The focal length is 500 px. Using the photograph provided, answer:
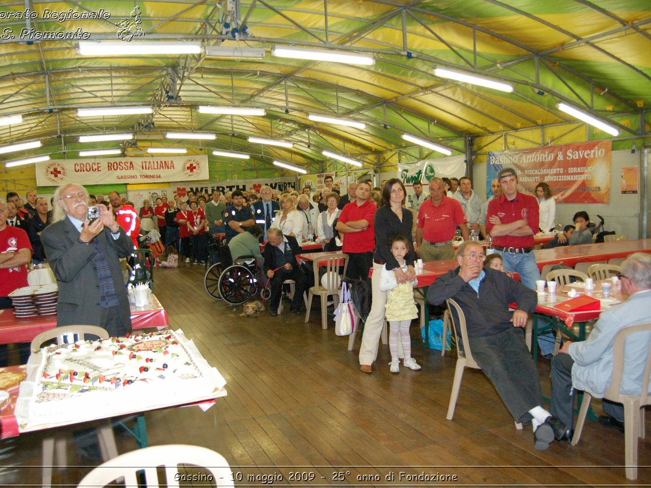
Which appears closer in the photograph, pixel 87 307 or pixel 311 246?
pixel 87 307

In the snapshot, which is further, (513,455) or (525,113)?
(525,113)

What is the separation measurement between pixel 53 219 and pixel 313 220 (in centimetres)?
608

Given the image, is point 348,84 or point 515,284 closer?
point 515,284

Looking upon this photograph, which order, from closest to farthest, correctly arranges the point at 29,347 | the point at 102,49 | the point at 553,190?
1. the point at 29,347
2. the point at 102,49
3. the point at 553,190

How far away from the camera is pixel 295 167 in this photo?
22.9 metres

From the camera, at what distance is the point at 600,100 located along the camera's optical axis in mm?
9807

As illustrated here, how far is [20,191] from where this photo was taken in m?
21.2

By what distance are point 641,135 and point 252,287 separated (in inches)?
306

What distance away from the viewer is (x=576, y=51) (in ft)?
27.2

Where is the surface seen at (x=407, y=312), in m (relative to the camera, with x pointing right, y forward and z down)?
(0.71, 4.34, 0.59)

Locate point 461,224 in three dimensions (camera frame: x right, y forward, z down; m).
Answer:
(1.57, 5.78, -0.22)

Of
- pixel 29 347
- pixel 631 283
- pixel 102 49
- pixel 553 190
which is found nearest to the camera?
pixel 631 283

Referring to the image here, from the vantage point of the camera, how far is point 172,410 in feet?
13.2

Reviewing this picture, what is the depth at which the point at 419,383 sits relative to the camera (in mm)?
4239

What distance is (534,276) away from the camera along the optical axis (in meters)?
4.62

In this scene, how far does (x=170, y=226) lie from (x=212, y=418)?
1052 centimetres

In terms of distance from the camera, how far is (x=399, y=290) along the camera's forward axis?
436cm

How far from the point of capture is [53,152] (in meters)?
18.2

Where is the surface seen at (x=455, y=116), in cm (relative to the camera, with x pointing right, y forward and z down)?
(330, 1274, -325)

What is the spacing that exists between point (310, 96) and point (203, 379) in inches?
473

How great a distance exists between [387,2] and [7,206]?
6.02 metres

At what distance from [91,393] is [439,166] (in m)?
13.7
